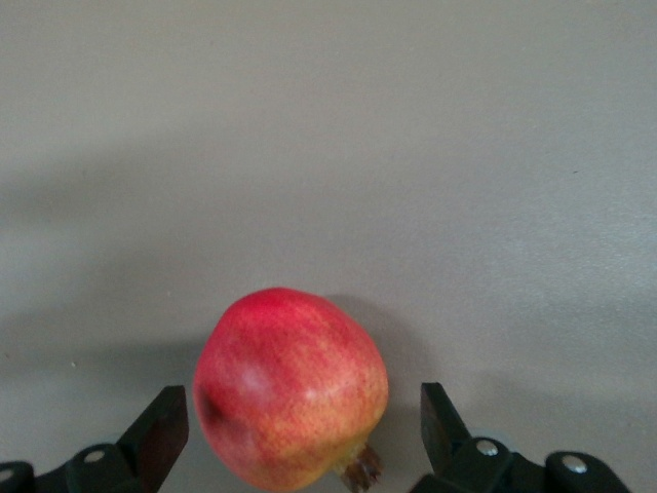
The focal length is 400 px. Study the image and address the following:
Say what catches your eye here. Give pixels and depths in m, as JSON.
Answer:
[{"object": "red fruit", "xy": [292, 388], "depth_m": 0.134}]

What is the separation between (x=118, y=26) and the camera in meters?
0.266

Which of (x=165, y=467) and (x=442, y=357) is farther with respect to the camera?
(x=442, y=357)

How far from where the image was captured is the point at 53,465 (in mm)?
225

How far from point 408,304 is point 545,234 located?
0.073m

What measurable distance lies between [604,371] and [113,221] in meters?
0.272

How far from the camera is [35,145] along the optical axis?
0.266 metres

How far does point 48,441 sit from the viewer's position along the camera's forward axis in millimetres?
228

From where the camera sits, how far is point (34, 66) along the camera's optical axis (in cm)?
27.7

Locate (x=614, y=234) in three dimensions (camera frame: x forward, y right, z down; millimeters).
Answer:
(181, 130, -6)

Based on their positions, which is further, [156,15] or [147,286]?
[156,15]

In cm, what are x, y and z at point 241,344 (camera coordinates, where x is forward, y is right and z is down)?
(14.2, -3.2, 3.5)

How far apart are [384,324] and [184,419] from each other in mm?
99

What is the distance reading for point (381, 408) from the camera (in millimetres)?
153

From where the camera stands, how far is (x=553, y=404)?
17.6 cm

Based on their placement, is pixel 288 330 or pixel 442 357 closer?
pixel 288 330

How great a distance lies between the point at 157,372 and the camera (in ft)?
0.721

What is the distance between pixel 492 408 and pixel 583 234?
0.299 ft
